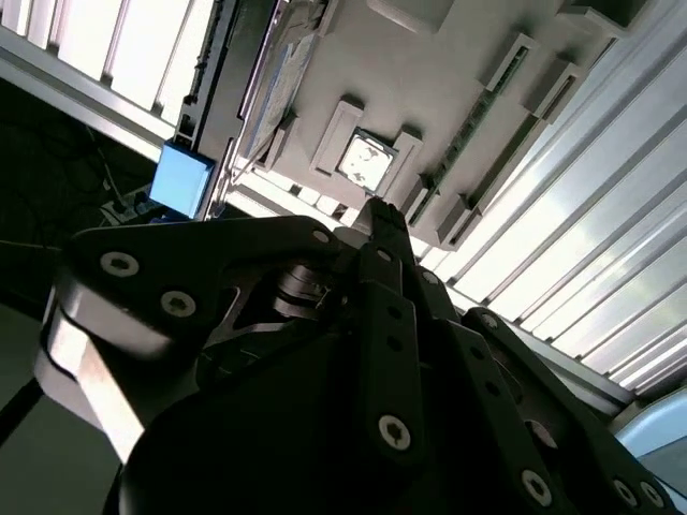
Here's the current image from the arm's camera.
Nearer to camera: point (96,221), or point (607,342)?
A) point (96,221) B) point (607,342)
=> B)
Work out how far point (260,422) is from point (509,177).
A) 17.3 centimetres B) 9.7 centimetres C) 5.4 centimetres D) 31.0 centimetres
=> D)
Tell me how far into the scene point (260,422) sits, measured from the camera.
A) 3.3 centimetres B) 25.7 centimetres C) 13.0 centimetres D) 6.6 centimetres
=> D)
Depth reading at point (632,330)?
A) 19.7 centimetres B) 4.9 centimetres C) 39.3 centimetres D) 9.8 centimetres
=> C)
